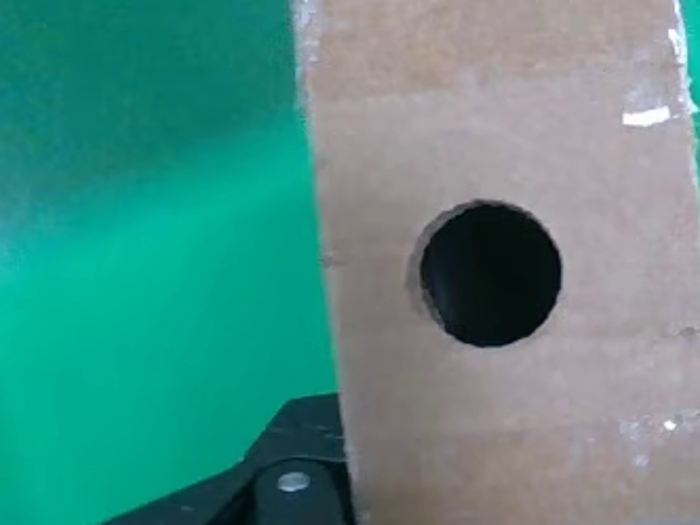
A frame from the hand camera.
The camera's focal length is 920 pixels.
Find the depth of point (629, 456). In this image, the depth of point (629, 456) is roughly 11.2cm.
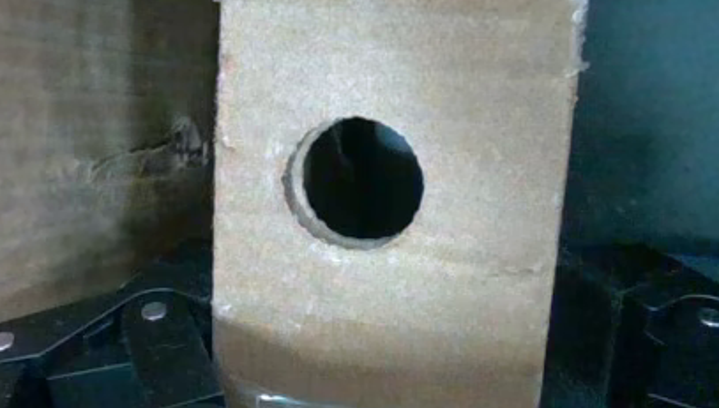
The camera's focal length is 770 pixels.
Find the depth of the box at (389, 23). In this image, the depth of the box at (389, 23) is roughly 10.9cm.
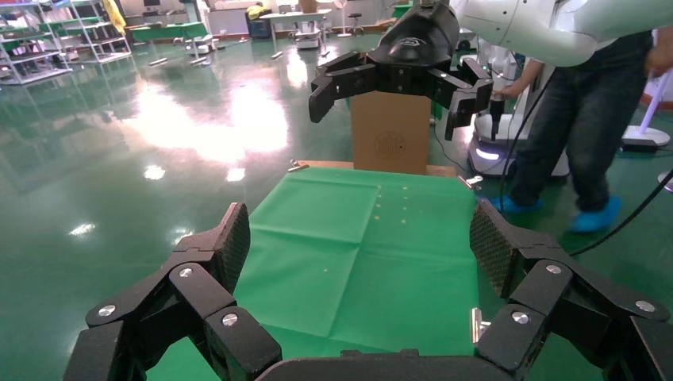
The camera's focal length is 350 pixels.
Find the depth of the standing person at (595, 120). In this image, the depth of the standing person at (595, 120) is roughly 140.3cm.
